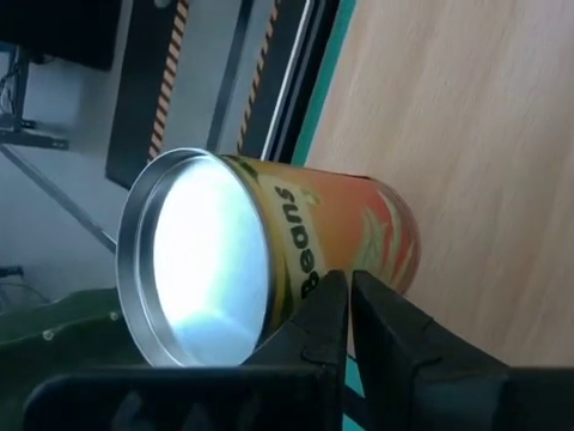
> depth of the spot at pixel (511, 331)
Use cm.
14.3 centimeters.
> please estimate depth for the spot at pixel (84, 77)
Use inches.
95.6 inches.
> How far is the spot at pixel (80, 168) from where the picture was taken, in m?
2.464 meters.
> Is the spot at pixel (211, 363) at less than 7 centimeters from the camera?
No.
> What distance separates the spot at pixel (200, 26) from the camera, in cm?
177.0 centimeters.
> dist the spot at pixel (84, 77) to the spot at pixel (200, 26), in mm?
1067 millimeters.
